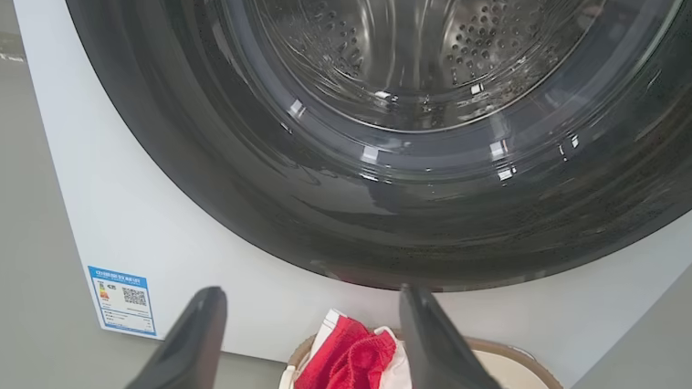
which farther pixel column 235, row 379 vs the washing machine door @ column 237, row 144 = pixel column 235, row 379
viewer distance to the white washing machine @ column 93, row 181 (cm) = 39
pixel column 335, row 320 distance to camera (cm) = 42
depth at pixel column 66, row 257 (cm) = 63
nearer item, pixel column 152, row 24 vs pixel column 47, row 206 = pixel column 152, row 24
Distance (the washing machine door @ column 237, row 144, the white washing machine @ column 93, row 181) (cm) = 16
